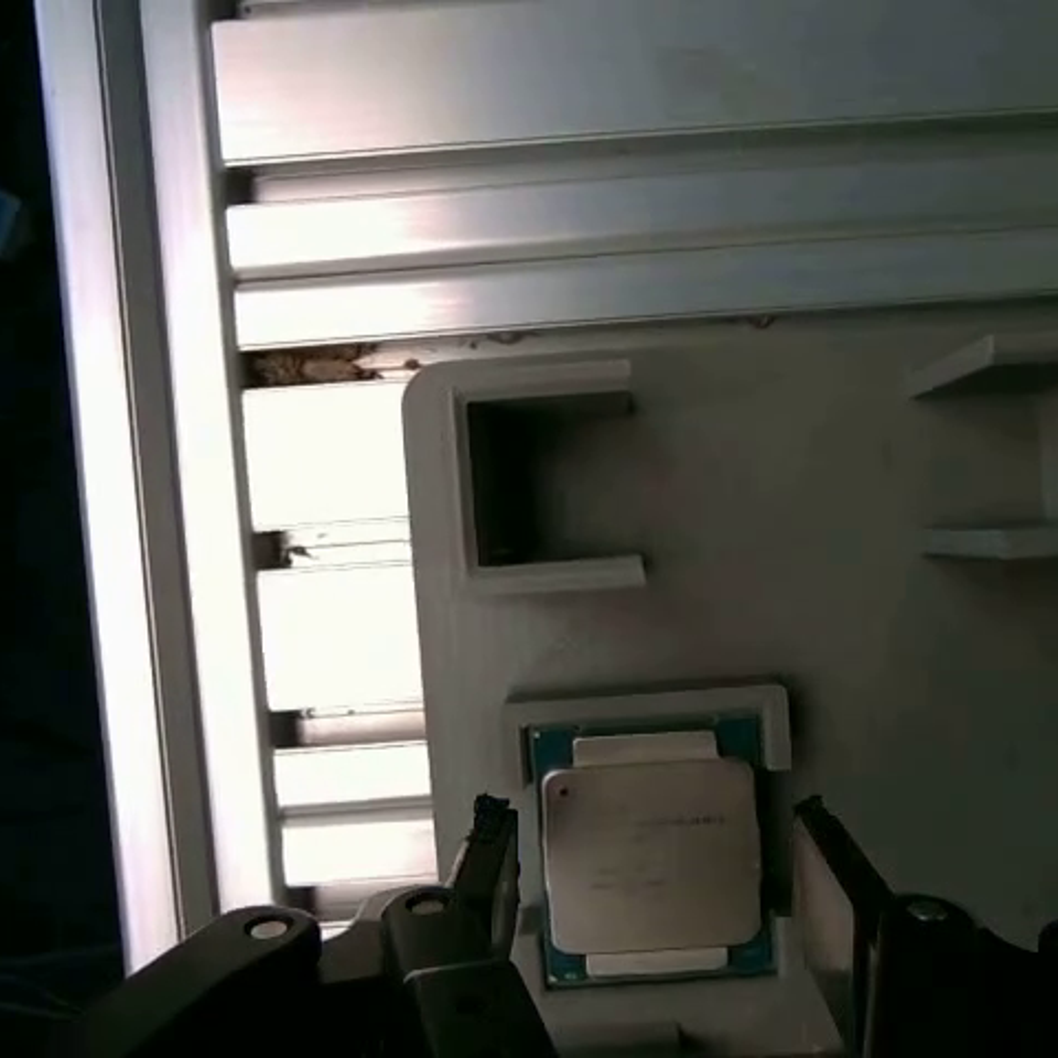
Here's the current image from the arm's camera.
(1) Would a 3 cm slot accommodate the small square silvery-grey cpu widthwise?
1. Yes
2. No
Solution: 2.
